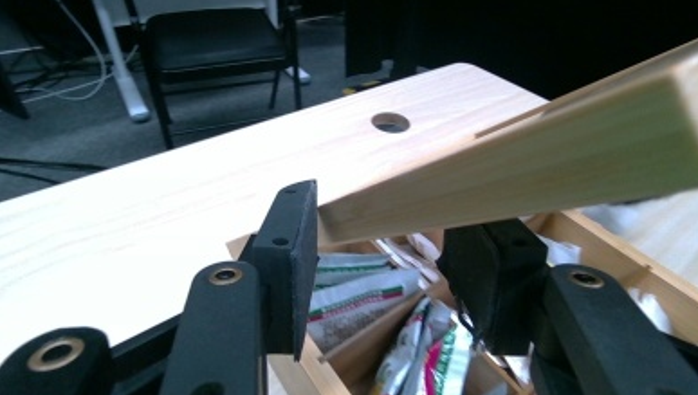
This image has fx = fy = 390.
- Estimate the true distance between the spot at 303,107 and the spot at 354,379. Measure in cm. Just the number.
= 157.3
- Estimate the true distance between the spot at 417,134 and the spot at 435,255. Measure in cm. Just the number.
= 25.7
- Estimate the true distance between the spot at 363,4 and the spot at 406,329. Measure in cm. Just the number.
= 154.4
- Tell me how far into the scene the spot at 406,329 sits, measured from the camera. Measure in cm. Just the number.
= 21.5
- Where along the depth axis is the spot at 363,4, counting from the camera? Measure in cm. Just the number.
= 151.9
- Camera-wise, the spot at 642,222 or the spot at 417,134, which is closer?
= spot at 642,222
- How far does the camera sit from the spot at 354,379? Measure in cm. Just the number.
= 23.1
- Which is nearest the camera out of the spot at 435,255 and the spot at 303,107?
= spot at 435,255
